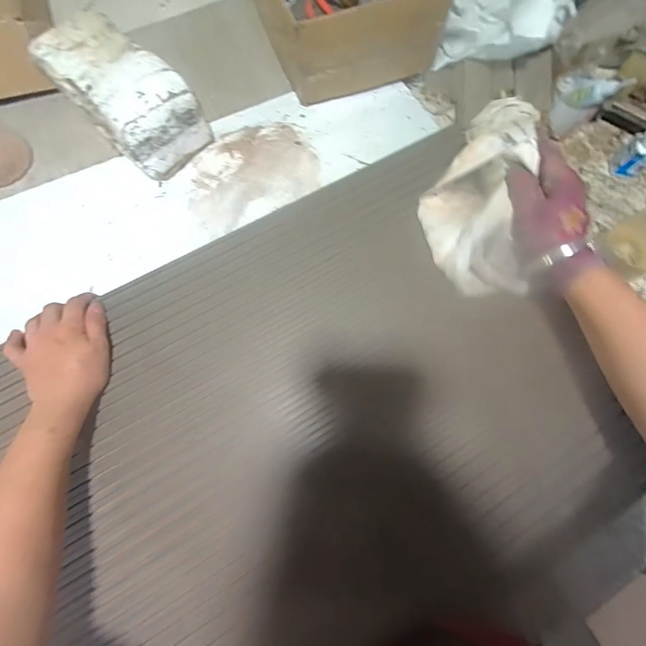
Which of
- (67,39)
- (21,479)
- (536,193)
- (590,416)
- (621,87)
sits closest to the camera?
(21,479)

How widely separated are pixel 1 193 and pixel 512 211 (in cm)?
74.5

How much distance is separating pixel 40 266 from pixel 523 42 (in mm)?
805

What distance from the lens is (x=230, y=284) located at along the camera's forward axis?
368 millimetres

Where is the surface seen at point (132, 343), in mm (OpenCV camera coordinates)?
(-223, 23, 350)

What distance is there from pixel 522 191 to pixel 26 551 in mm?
527

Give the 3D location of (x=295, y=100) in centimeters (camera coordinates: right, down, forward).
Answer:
(-5.0, -39.6, 53.3)

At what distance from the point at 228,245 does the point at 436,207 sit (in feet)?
0.887

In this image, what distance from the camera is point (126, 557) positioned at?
0.959 feet

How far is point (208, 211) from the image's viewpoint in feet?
1.542

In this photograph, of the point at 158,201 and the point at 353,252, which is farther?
the point at 158,201

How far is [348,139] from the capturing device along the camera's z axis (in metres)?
0.516

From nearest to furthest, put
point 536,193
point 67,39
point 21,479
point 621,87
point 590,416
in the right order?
1. point 21,479
2. point 536,193
3. point 590,416
4. point 67,39
5. point 621,87

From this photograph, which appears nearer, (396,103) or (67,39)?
(67,39)

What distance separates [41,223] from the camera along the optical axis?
17.97 inches

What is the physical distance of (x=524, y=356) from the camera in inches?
13.61

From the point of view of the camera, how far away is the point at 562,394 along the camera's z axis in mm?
336

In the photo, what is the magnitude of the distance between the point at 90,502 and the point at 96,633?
0.359 ft

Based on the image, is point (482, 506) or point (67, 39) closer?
point (482, 506)

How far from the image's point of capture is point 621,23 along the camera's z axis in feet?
1.608

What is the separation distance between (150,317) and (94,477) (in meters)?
0.176

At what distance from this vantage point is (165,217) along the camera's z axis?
46.3 cm

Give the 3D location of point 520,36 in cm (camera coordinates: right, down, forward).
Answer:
(30.4, -44.1, 46.2)
